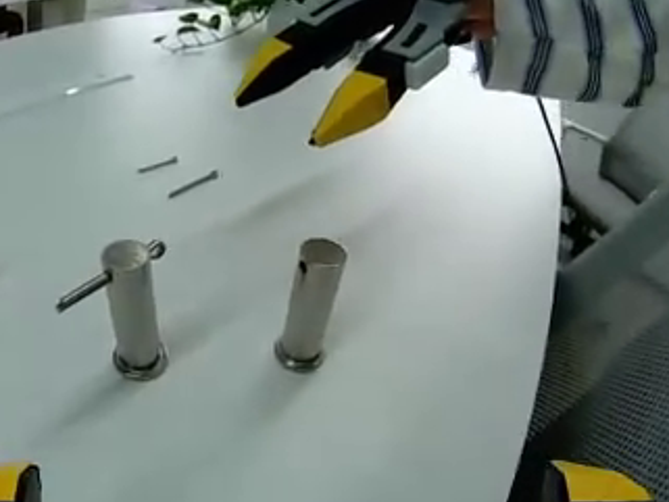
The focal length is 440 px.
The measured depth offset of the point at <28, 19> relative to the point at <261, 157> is 94.2 inches.
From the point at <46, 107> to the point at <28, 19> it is 149.5 inches.
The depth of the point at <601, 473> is 3.5 inches.
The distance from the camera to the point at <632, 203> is 60.6 inches.
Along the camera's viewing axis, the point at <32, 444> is 5.5 inches out.
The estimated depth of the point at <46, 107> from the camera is 16.4 inches.
